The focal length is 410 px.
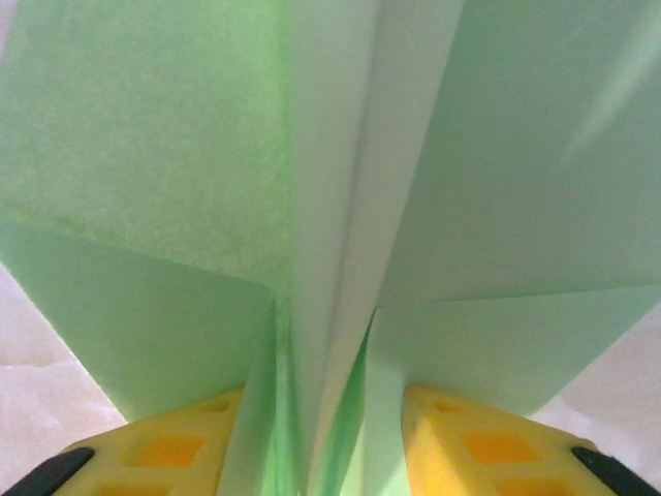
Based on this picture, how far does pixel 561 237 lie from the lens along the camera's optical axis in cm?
8.5

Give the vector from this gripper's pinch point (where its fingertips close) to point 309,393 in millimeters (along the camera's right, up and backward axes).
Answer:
(-6, 3, 0)

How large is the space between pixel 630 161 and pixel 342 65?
0.201 feet

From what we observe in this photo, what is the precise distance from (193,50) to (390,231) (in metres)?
0.054

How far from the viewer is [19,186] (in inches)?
3.41

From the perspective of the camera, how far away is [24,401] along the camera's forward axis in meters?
0.104

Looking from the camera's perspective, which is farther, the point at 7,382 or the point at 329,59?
the point at 7,382

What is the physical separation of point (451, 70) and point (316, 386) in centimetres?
7.3

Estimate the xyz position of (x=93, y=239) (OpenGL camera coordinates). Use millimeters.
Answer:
(-52, 3, -89)

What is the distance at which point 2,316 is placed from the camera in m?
0.098

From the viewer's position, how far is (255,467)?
0.087m

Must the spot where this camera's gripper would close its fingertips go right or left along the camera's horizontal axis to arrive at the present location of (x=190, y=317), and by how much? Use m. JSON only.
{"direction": "left", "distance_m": 0.031}

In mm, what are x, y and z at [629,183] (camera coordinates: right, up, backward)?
(61, 14, -82)

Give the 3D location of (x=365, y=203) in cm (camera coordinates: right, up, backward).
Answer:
(0.7, 1.0, -8.5)

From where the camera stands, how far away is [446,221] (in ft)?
0.279

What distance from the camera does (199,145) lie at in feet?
0.274

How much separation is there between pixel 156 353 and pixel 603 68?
0.355 ft

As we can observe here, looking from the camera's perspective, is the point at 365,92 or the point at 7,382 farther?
the point at 7,382

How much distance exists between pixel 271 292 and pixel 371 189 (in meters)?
0.031

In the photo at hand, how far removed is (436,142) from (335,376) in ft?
0.182

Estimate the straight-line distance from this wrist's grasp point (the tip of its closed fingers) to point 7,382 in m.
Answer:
0.084

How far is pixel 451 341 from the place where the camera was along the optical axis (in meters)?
0.088

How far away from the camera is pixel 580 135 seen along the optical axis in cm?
8.1
